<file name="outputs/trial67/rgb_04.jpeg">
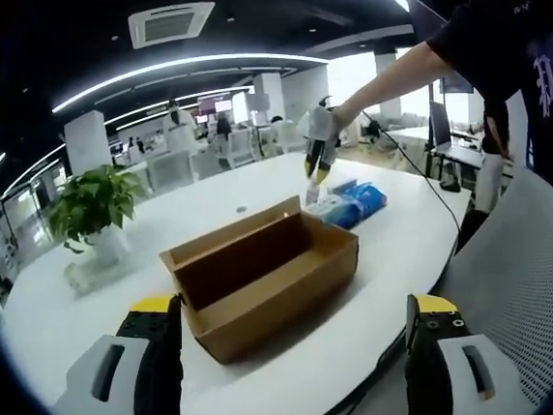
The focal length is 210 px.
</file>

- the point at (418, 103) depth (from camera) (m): 3.491
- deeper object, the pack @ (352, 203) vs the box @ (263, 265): pack
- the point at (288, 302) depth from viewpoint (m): 0.259
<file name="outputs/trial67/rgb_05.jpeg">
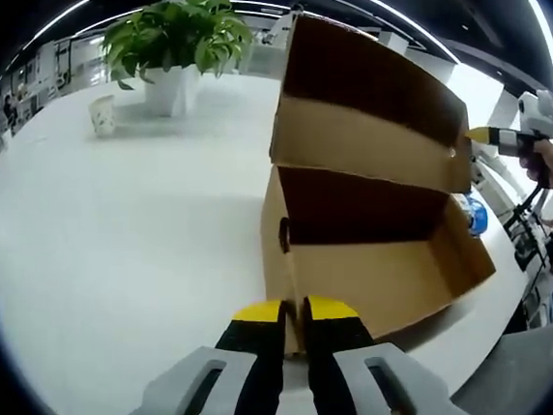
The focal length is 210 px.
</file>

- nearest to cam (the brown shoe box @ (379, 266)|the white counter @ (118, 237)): white counter
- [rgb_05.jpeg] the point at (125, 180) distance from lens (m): 0.252
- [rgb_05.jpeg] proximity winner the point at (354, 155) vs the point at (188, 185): point at (354, 155)
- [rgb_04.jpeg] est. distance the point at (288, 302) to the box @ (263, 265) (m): 0.157
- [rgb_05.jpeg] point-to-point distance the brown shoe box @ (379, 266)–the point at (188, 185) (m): 0.279
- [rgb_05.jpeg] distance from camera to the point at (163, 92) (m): 0.360
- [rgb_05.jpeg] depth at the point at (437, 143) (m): 0.230
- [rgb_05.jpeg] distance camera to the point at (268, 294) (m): 0.172
